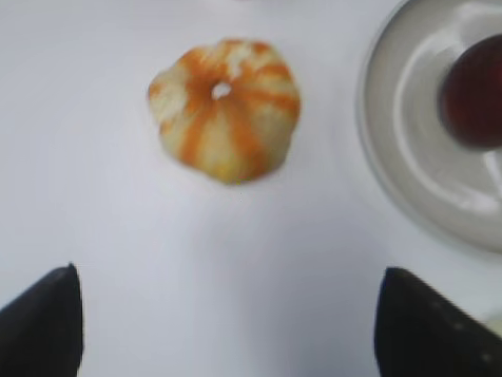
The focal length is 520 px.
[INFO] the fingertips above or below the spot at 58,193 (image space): below
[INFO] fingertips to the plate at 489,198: 30 cm
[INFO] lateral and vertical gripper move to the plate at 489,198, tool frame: right: 18 cm, then down: 7 cm
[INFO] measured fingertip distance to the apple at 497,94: 26 cm
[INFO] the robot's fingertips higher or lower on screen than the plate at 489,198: lower
